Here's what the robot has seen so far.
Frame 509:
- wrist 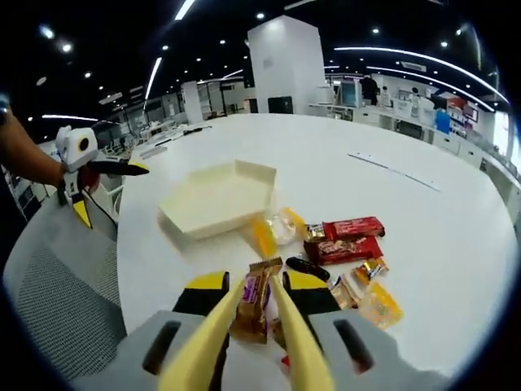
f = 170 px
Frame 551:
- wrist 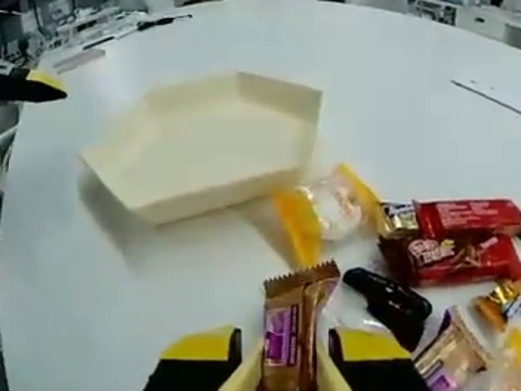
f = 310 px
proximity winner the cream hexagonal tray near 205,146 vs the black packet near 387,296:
The black packet.
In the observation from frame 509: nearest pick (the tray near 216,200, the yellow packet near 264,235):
The yellow packet.
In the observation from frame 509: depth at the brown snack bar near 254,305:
12 centimeters.
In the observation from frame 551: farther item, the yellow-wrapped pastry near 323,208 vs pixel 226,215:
Pixel 226,215.
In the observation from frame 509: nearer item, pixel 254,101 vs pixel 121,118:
Pixel 254,101.
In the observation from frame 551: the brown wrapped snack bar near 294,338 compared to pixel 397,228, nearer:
The brown wrapped snack bar near 294,338.
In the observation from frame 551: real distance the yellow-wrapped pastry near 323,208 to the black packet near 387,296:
6 centimeters.
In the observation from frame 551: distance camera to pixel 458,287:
14 centimeters.
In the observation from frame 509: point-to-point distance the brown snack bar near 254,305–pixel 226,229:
12 centimeters.
